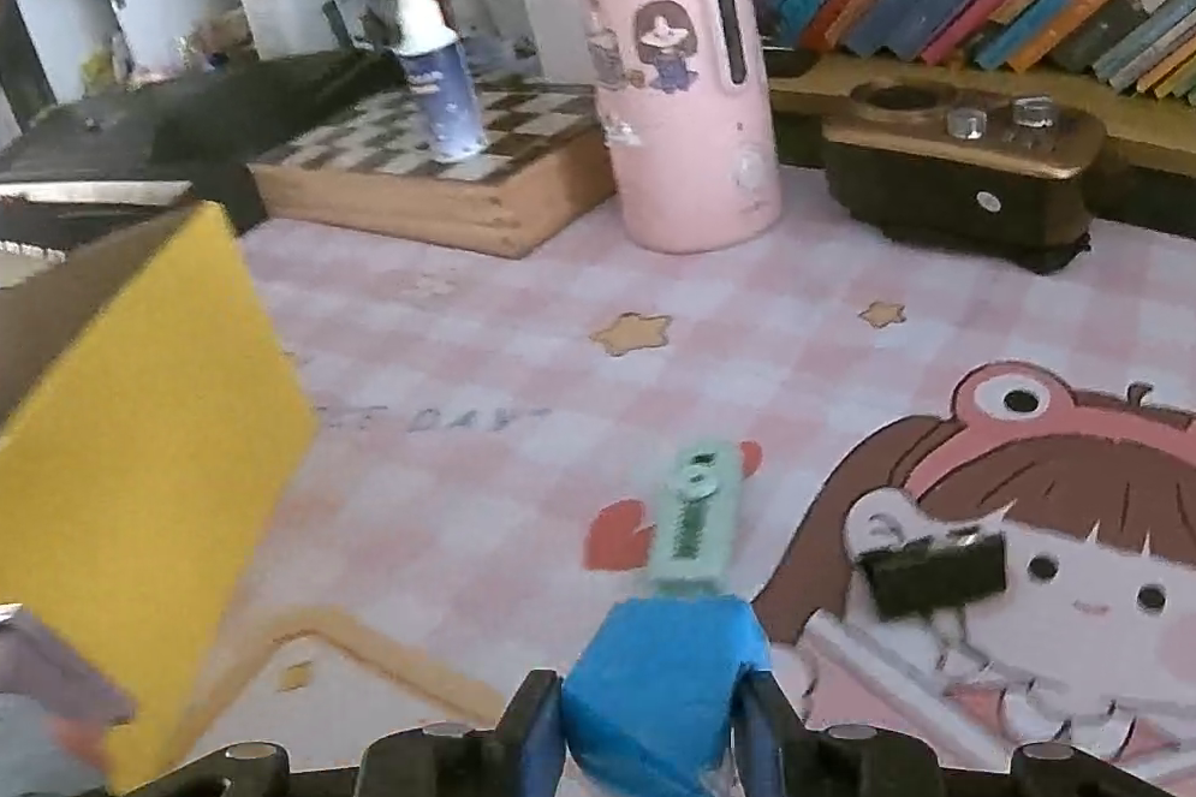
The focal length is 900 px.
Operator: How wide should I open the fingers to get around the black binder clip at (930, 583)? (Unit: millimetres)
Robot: 22 mm
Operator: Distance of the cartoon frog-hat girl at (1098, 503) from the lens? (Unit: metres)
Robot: 0.272 m
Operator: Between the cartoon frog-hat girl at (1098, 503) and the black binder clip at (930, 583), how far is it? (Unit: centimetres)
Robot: 7.5 cm
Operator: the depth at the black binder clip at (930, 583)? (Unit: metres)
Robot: 0.249 m
